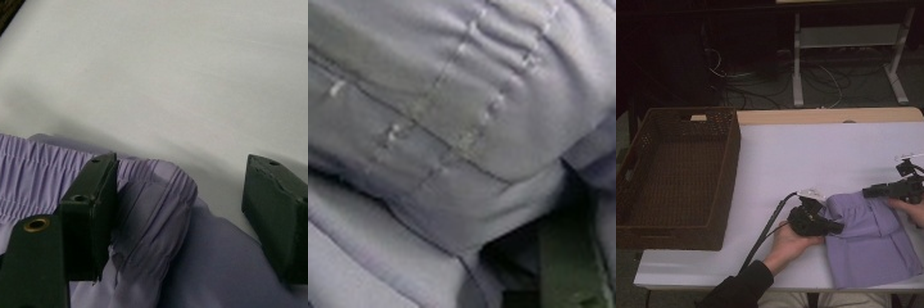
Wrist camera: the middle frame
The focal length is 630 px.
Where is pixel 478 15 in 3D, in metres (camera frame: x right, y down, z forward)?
(0.002, -0.017, 0.082)

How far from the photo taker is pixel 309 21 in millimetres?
82

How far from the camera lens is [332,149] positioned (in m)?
0.089

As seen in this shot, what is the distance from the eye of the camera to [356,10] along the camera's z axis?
81 millimetres

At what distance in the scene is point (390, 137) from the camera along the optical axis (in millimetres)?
87

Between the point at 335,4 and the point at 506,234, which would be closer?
the point at 335,4

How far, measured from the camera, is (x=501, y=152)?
0.289ft

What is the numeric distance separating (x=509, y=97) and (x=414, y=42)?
0.014m

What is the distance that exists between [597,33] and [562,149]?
0.054ft

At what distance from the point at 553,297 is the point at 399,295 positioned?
0.077 ft

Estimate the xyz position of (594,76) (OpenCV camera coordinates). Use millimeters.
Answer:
(18, -10, 85)

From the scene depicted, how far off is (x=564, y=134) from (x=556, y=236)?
16 millimetres

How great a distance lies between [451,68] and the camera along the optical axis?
0.272 ft

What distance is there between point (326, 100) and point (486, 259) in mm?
35

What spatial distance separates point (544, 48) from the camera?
83mm

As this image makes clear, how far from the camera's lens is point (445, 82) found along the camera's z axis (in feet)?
0.273

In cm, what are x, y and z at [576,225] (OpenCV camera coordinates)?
(1.8, 1.1, 9.7)

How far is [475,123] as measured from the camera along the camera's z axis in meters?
0.086
